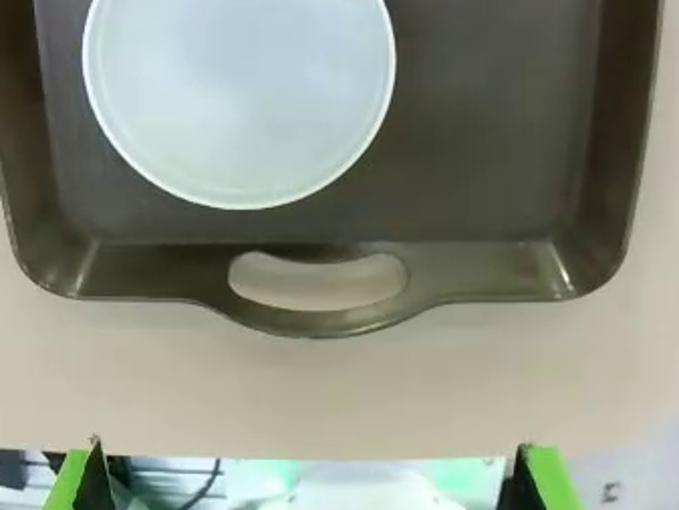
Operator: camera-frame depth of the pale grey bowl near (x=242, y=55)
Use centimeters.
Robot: 29.8 cm
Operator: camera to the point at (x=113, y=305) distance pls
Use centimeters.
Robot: 36.6 cm
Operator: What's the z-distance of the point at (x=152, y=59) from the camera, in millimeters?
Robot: 278 mm
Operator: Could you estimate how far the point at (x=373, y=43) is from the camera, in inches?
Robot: 10.3 in
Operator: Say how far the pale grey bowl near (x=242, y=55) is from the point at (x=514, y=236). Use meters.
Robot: 0.155 m
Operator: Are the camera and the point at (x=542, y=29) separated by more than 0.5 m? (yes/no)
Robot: No
